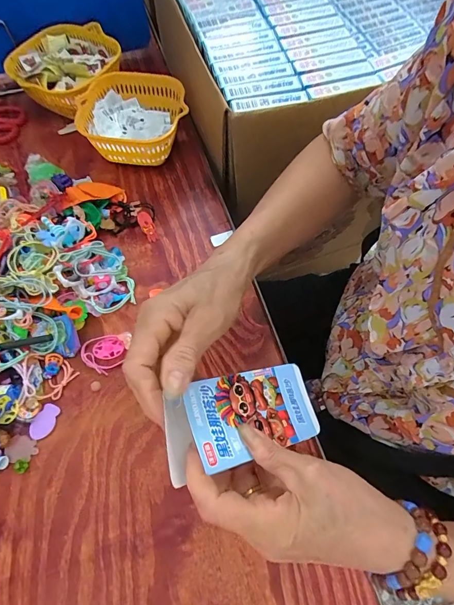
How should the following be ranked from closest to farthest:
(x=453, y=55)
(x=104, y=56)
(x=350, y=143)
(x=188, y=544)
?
(x=453, y=55)
(x=188, y=544)
(x=350, y=143)
(x=104, y=56)

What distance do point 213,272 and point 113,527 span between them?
0.254 meters

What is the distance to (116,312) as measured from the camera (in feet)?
1.301

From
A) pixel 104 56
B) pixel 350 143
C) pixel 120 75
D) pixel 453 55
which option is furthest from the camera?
pixel 104 56

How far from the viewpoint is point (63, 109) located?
523 mm

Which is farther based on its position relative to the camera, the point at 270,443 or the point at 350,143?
the point at 350,143

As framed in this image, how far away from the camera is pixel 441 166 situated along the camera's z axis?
0.224 m

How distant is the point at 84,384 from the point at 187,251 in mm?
202

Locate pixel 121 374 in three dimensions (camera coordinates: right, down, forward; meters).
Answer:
(-0.116, 0.080, 0.366)

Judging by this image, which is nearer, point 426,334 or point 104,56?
point 426,334

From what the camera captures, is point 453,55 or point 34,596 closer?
point 453,55

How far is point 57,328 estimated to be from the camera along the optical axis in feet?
1.225

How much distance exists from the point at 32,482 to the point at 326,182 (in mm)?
405

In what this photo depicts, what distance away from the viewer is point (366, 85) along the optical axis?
42.5cm

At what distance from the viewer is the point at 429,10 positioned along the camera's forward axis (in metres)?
0.583

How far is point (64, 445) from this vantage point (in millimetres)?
333

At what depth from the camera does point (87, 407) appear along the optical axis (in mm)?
352

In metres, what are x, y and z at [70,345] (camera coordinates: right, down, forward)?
(-0.174, 0.048, 0.374)

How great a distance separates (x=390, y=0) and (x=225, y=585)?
86.1 centimetres

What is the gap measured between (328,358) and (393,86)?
0.881 feet

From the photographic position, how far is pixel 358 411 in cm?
36.2

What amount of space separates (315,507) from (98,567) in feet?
0.726

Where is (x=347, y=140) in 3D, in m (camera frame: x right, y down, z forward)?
(0.114, -0.153, 0.332)
